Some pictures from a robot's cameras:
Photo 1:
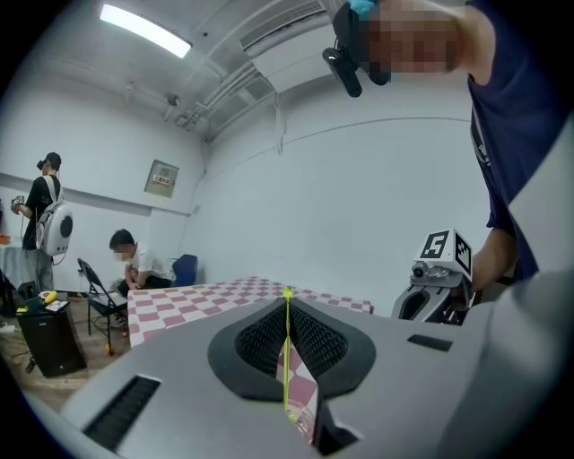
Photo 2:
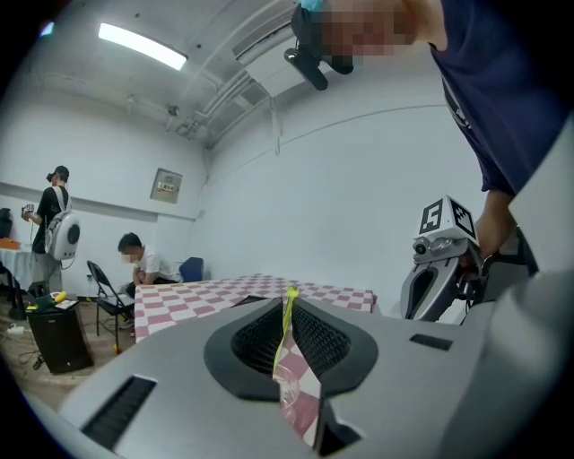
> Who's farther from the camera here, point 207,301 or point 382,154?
point 382,154
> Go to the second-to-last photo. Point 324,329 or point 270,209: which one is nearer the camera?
point 324,329
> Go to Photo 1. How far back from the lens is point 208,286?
approx. 818 mm
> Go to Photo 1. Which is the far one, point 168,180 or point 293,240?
point 168,180
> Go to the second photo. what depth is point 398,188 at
approx. 734 mm
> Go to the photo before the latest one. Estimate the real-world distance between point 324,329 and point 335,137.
approx. 1350 mm
